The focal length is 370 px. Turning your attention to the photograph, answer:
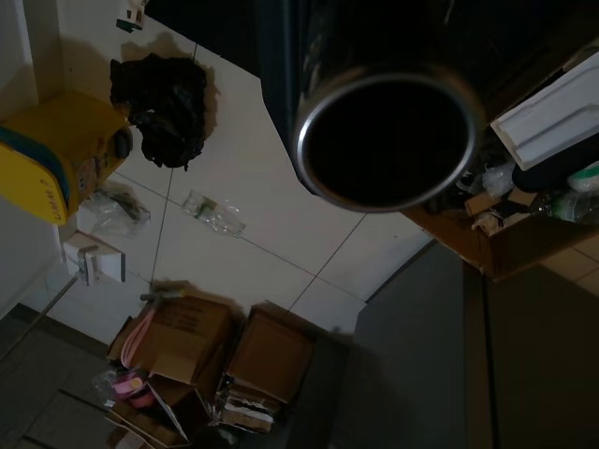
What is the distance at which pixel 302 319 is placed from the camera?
1.407 metres

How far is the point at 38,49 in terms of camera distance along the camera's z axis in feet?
2.853

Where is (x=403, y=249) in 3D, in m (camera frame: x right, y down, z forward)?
(0.295, 0.045, 1.037)

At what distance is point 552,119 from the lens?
1.887 feet

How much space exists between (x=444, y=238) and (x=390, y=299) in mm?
323

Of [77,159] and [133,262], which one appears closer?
[77,159]

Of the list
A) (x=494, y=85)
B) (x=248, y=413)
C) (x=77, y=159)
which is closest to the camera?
(x=494, y=85)

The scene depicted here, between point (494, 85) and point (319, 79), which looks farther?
point (494, 85)

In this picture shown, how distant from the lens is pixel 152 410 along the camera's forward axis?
4.590 feet

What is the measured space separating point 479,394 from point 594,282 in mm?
572

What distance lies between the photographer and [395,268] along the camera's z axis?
109.9 centimetres

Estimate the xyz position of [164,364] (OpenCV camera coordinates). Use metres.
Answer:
(-0.474, 0.463, 1.305)

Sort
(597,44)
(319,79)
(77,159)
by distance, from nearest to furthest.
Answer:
(319,79)
(597,44)
(77,159)

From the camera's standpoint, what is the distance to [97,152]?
37.76 inches

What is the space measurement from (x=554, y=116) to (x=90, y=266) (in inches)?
60.67

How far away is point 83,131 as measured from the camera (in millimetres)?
919

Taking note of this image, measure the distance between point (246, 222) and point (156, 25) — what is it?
563 millimetres

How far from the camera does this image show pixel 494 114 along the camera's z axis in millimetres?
590

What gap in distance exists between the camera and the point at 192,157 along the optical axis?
929 mm

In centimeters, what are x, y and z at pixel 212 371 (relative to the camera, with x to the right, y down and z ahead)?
(-31.2, 50.7, 135.2)

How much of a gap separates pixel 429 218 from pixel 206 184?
0.639 meters

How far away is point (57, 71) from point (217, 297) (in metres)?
0.907

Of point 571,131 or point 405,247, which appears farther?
point 405,247
